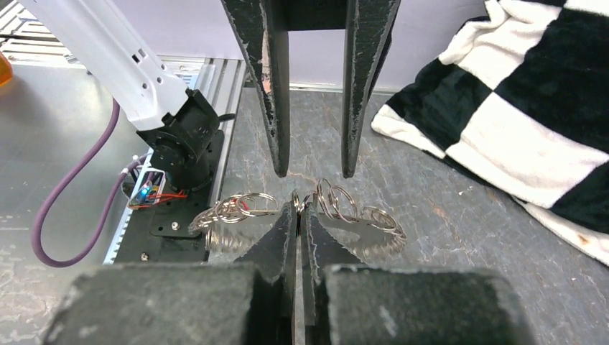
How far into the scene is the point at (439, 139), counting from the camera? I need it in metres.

0.524 metres

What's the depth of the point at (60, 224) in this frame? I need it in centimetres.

42.0 centimetres

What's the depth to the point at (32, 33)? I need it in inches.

26.6 inches

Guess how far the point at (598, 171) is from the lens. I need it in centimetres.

39.6 centimetres

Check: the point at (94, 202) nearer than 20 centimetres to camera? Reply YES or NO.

NO

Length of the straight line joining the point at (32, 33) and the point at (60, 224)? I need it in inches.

20.7 inches

